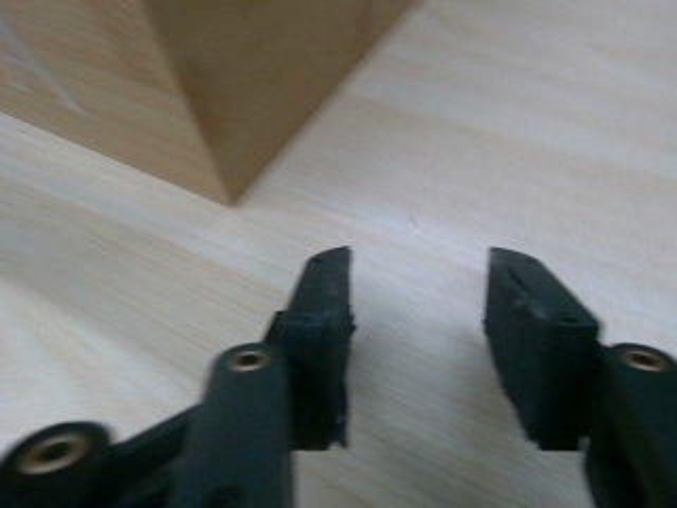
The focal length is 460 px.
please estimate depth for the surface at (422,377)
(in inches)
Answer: 4.2 inches from the camera.
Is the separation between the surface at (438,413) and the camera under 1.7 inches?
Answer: No.
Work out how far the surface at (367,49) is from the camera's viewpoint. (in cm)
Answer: It's 17.7 centimetres away.
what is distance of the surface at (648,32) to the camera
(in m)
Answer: 0.178 metres or so.
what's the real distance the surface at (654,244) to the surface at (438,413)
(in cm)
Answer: They're about 7.9 centimetres apart.
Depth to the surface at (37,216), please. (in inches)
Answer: Somewhere near 5.8 inches.
